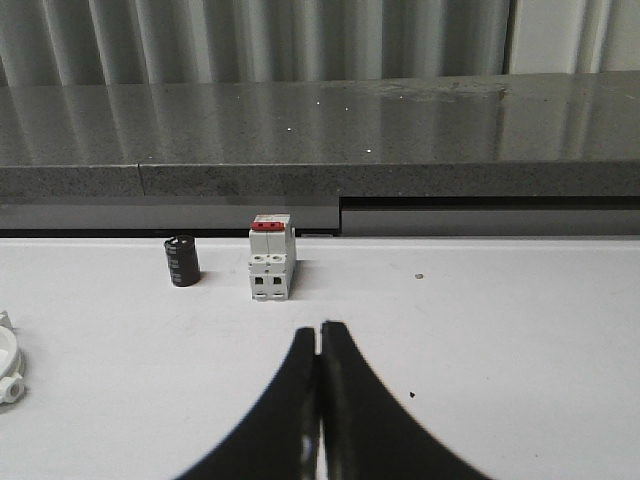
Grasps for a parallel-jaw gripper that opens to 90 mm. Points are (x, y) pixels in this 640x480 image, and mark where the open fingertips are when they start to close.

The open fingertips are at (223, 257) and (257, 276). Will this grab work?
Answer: No

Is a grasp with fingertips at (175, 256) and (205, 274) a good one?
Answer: Yes

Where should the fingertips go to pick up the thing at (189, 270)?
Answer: [[158, 272], [209, 262]]

